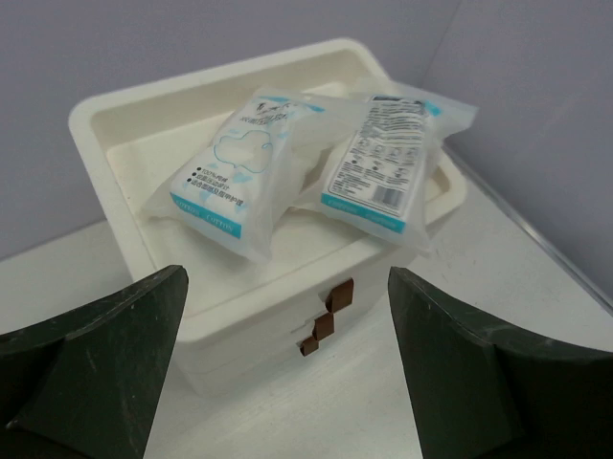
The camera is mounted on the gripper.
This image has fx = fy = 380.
### Camera distance of the surface at [120, 402] in centimetres? Format: JSON
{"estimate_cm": 9.8}

### Give the depth of the tall white drawer box @ [105, 134] relative to the camera. Use centimetres. Format: JSON
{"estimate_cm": 28.1}

### Distance of the surface at [193, 74] from the lens in centimetres? Format: JSON
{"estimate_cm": 30.9}

### What distance is the surface at [380, 234] from the camera at in centimetres? Format: JSON
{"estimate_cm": 26.1}

